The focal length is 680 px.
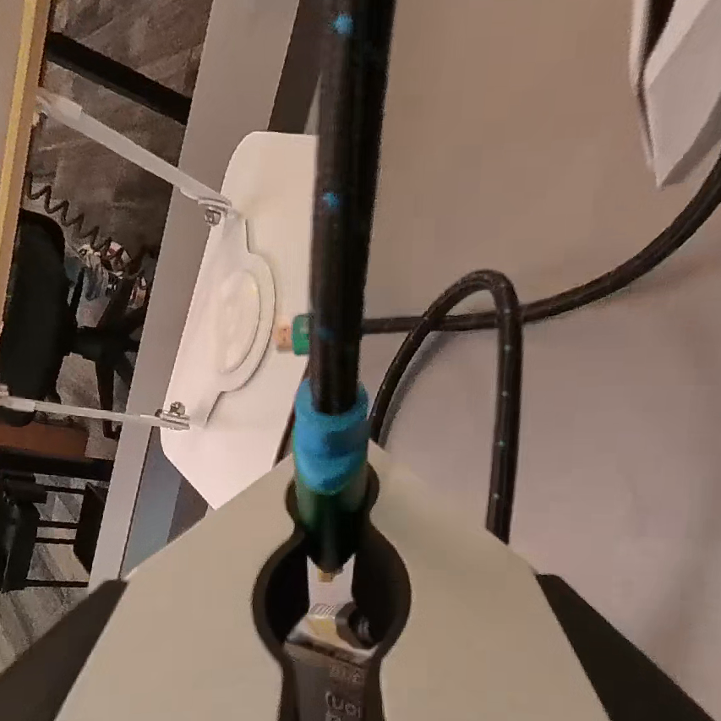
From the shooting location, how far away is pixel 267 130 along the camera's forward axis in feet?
1.571

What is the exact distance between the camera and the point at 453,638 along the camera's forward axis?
7.9 cm

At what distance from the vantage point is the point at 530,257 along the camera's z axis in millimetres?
284

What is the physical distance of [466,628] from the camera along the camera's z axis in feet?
0.266
